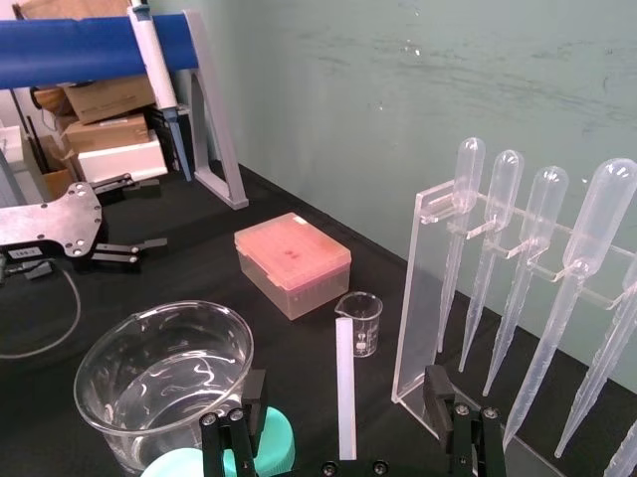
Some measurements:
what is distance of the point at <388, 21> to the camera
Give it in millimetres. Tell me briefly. The depth is 706 millimetres.
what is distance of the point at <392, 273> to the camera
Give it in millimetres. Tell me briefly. The depth is 471 millimetres.
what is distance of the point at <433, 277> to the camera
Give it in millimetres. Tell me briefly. The depth is 258 millimetres.
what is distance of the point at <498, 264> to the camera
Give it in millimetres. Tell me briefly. The depth is 655 millimetres.
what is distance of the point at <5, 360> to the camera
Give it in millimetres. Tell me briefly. The depth is 372 millimetres.
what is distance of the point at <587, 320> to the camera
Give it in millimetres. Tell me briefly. The depth is 604 millimetres.
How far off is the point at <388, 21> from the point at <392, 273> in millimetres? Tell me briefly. About 501 millimetres apart.
